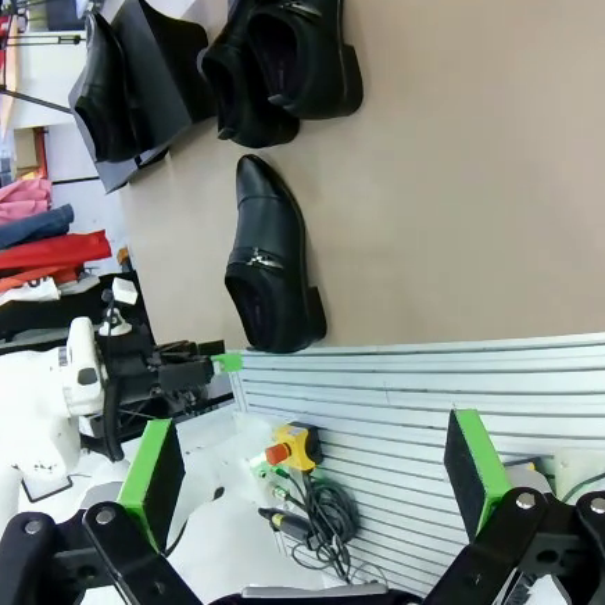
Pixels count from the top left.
Tell me the distance from the viewpoint to the black leather shoe at (100,101). I need it in inches. Reply in plain English.
The picture puts the black leather shoe at (100,101) at a depth of 28.8 inches.
What's the overall length of the black dress shoe at (267,275) in inches? Reply in plain English.
Along its longest axis, the black dress shoe at (267,275) measures 10.5 inches.
Does the black dress shoe at (267,275) measure less than 1.7 inches from side to side? Answer yes or no.
No
depth of the black dress shoe at (267,275)
I need it in inches. Reply in plain English.
The range from the camera to the black dress shoe at (267,275) is 24.6 inches.
